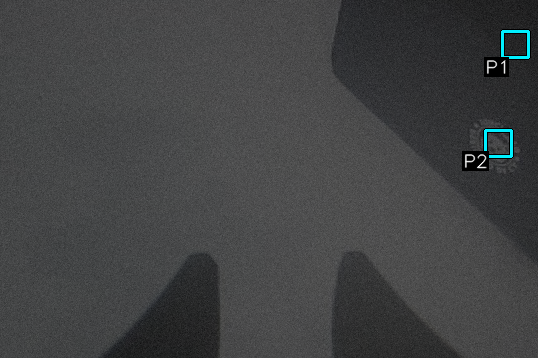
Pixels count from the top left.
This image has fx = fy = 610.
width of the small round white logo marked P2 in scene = 24 millimeters.
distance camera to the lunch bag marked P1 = 224 millimeters.
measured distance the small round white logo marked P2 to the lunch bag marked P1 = 41 millimeters.
